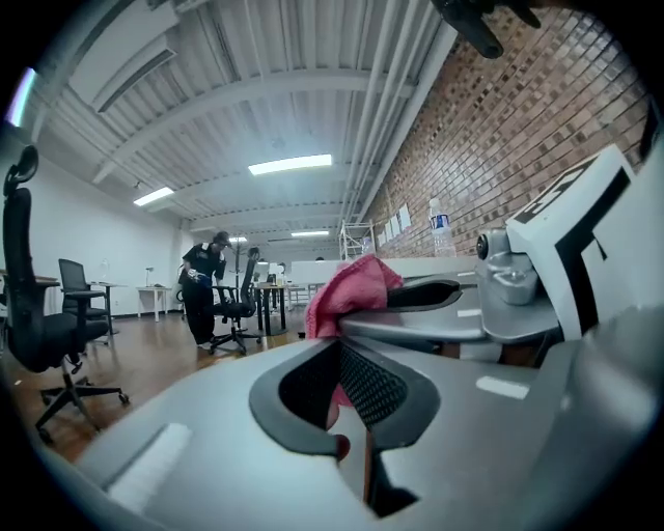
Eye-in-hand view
Input: Find the distance between the surface at (x=354, y=138) and the camera. No need to be exact.
Output: 2.2 m
Input: i need the depth for the surface at (x=201, y=228)
No need to be exact.
Output: 3.8 m
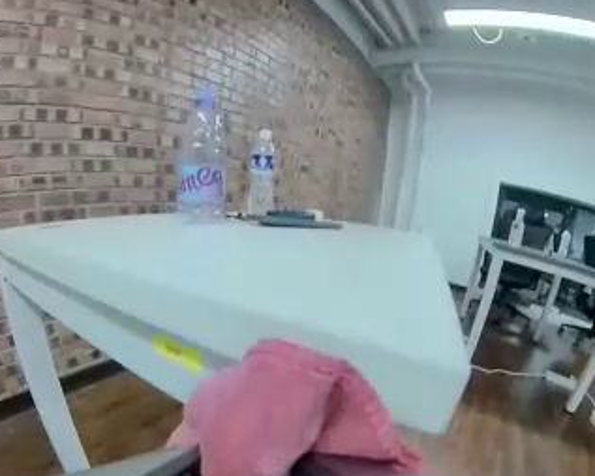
Input: Find the distance between the surface at (x=299, y=203) and the camera. No need to be exact.
Output: 2.2 m
Input: i need the depth for the surface at (x=374, y=94)
No need to be exact.
Output: 3.2 m
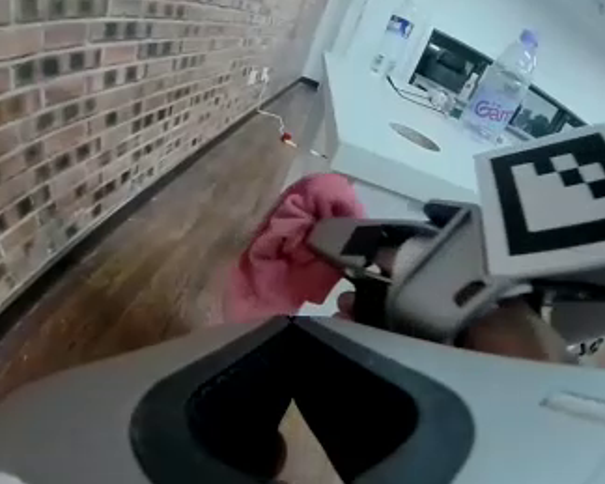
Input: Find the distance between the surface at (x=301, y=286) and the camera. No need to be exact.
Output: 0.2 m
Input: i need the depth for the surface at (x=68, y=25)
No need to be exact.
Output: 0.4 m
